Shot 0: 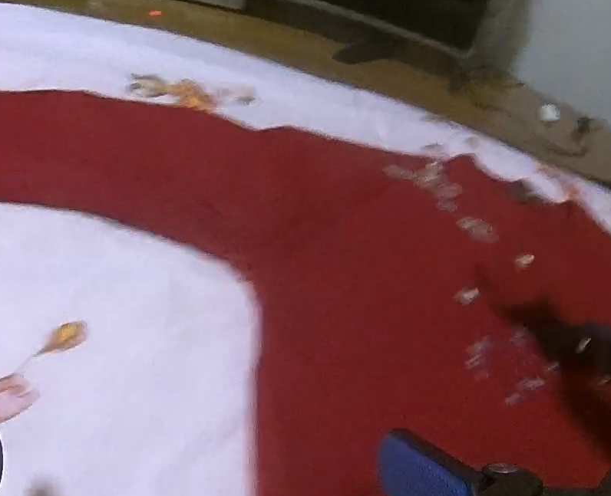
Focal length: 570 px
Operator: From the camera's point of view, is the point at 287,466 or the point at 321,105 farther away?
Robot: Of the point at 321,105 and the point at 287,466, the camera is farther from the point at 321,105.
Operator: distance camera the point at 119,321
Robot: The point at 119,321 is at a depth of 0.213 meters.
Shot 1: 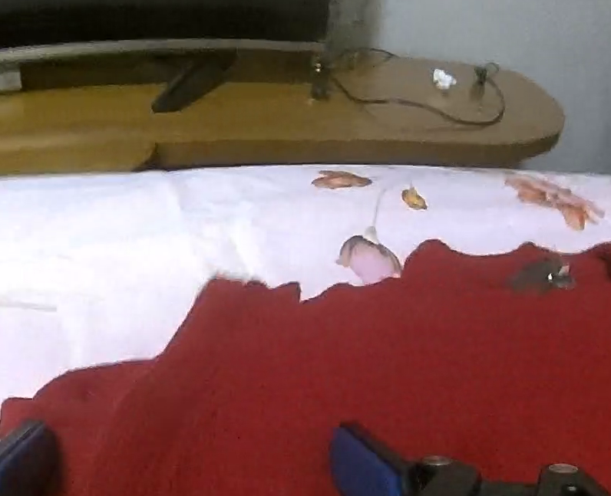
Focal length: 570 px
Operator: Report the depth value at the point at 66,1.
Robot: Measured from the camera, the point at 66,1 is 0.582 meters away.
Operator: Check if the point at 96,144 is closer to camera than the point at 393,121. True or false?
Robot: true
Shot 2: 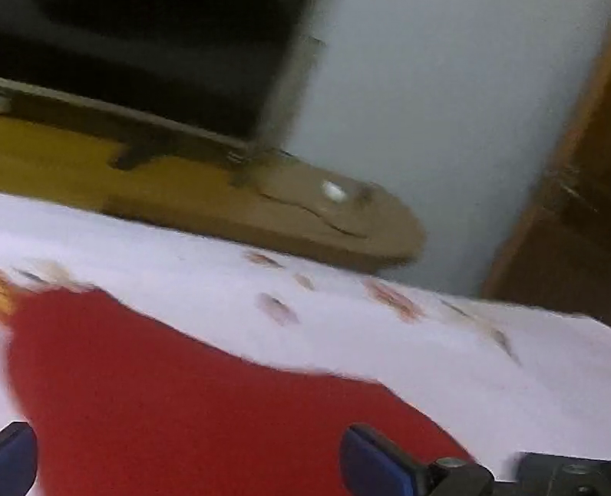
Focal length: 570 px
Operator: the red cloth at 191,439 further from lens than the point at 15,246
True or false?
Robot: false
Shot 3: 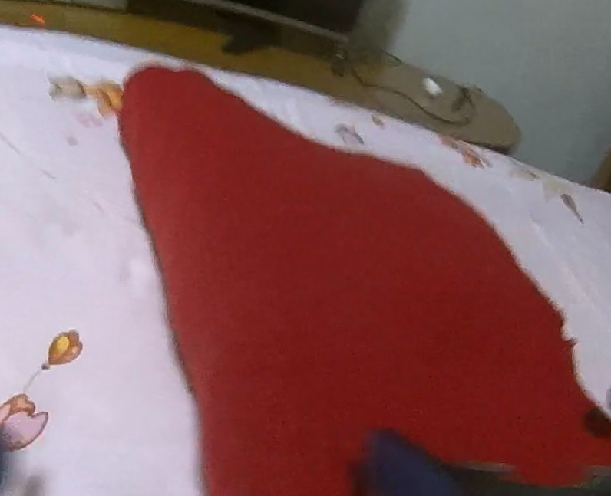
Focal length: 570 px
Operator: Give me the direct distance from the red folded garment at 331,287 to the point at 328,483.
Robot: Straight-line distance, the red folded garment at 331,287 to the point at 328,483: 0.096 meters.
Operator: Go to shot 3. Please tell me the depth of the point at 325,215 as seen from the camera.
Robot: The point at 325,215 sits 0.292 meters from the camera.
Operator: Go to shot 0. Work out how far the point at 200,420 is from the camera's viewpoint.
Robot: Measured from the camera, the point at 200,420 is 0.192 meters away.
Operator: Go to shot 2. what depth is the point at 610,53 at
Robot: The point at 610,53 lies at roughly 1.406 meters from the camera.
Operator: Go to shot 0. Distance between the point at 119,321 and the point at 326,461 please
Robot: In the real scene, the point at 119,321 and the point at 326,461 are separated by 0.095 meters, point to point.
